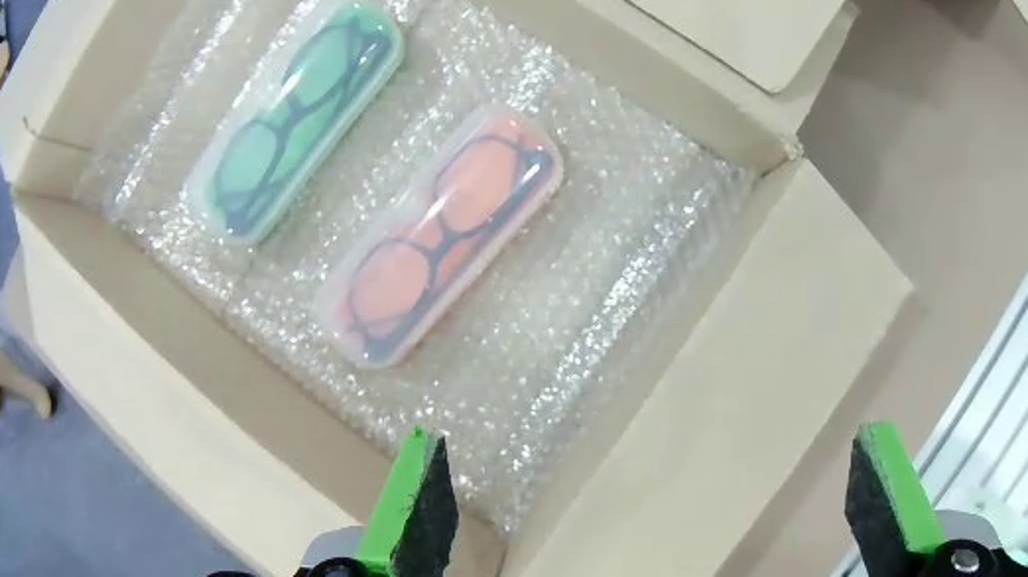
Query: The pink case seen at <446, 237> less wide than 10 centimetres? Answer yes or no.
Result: yes
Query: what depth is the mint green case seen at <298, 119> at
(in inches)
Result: ~15.0 inches
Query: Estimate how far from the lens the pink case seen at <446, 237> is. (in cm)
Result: ~40.2 centimetres
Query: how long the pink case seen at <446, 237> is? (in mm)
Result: ~175 millimetres
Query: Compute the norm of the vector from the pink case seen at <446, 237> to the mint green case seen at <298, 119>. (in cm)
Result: ~11.2 centimetres
